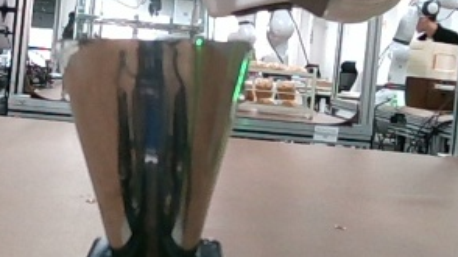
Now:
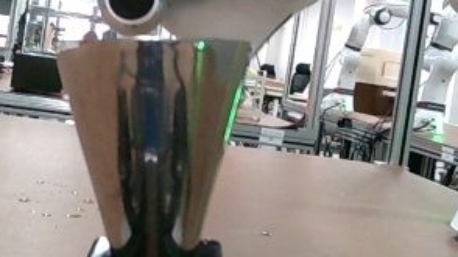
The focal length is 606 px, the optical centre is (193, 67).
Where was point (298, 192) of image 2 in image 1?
[365, 186]
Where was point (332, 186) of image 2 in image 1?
[396, 179]
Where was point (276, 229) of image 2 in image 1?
[350, 223]
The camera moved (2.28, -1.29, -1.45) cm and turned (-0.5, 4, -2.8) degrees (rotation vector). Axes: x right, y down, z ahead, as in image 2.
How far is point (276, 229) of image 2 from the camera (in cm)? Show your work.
In image 1: (350, 223)
Lens distortion: small
With the camera's turn undone = (350, 223) rotated by (0.5, -4, 2.8) degrees = (298, 221)
Parallax in x = 298 − 276 = 22 px
Pixels from centre = 298 − 193 = 105 px
Depth = (focal length × move right − pixels from centre × move ahead) / parallax = (606 × 2.28 − 105 × (-1.45)) / 22 = (1381.68 − (-152.25)) / 22 = 1533.93 / 22 = 69.7 cm
